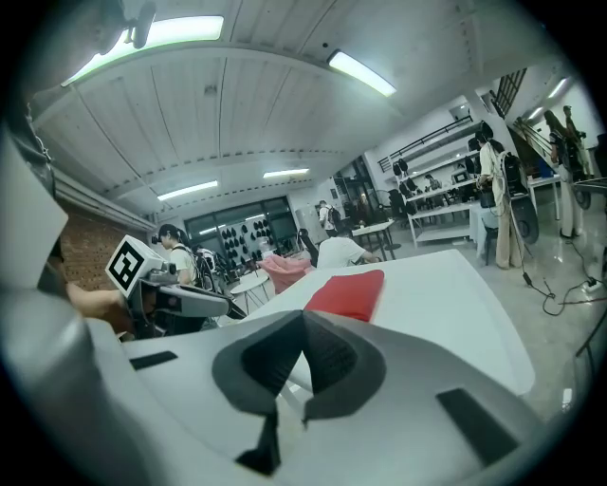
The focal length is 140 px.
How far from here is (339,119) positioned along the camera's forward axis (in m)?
2.17

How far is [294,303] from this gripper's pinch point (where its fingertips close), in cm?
50.6

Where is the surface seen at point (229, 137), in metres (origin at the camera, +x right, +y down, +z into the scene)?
(-1.141, -1.640, 1.834)

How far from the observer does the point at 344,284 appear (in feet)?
1.58

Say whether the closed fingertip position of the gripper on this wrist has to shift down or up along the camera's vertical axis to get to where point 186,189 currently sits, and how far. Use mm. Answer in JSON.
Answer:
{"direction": "up", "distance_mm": 989}

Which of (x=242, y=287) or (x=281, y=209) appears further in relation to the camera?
(x=281, y=209)

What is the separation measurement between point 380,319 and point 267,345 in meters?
0.35

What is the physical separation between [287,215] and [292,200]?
604 millimetres

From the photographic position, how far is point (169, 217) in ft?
10.42

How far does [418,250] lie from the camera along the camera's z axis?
2371 millimetres

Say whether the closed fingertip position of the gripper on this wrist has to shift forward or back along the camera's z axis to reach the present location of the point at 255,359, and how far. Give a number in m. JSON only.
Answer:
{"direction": "back", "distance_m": 0.049}

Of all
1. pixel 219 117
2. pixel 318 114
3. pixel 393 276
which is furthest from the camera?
pixel 318 114

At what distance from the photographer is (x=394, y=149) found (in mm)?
6614

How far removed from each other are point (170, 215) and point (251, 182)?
101.08 inches

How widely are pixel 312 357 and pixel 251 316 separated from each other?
0.57 metres

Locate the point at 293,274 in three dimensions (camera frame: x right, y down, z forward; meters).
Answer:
(-0.117, 0.468, 1.924)

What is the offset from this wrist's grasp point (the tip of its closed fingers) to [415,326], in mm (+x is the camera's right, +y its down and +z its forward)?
(251, 130, 125)

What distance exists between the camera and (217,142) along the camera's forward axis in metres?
1.84

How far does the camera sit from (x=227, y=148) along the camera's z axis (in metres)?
2.08

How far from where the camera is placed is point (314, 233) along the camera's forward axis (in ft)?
15.47

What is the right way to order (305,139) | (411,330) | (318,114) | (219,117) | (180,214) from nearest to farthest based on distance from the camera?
(411,330)
(219,117)
(318,114)
(305,139)
(180,214)

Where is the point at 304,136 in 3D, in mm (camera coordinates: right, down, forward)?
(57, -2088, 2489)

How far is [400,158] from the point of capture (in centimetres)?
222.5

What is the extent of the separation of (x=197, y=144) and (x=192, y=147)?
10.7 centimetres

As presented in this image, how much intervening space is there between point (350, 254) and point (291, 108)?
221.9 centimetres

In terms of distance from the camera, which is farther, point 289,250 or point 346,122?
point 289,250
